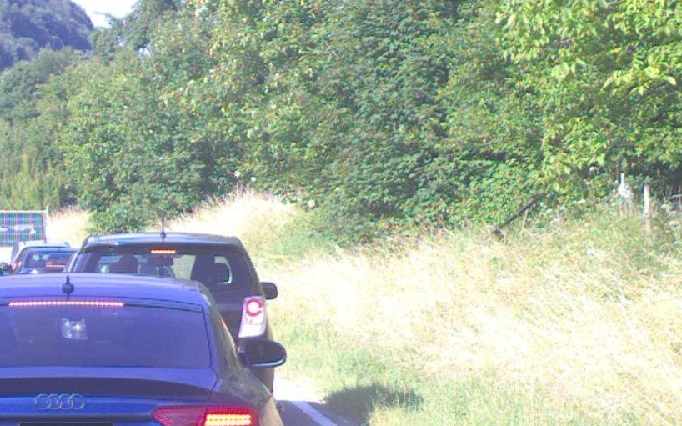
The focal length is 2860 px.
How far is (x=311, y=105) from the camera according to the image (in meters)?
60.7

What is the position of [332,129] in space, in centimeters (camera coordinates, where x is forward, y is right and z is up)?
(6239, -19, 180)

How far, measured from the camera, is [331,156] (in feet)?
210

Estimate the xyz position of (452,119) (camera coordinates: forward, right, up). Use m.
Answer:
(52.84, 2.06, 1.72)

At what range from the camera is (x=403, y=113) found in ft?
177

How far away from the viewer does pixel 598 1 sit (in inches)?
1205

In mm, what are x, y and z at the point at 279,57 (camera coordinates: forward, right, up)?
(64208, -1370, 3458)

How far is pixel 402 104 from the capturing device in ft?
178

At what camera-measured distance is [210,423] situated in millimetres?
10798

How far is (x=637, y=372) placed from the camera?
71.5 feet

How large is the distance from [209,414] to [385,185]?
4539cm

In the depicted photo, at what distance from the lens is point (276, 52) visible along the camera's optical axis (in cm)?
6423

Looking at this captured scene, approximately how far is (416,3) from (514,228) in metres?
9.49

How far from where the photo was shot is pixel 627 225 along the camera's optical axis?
3903 cm
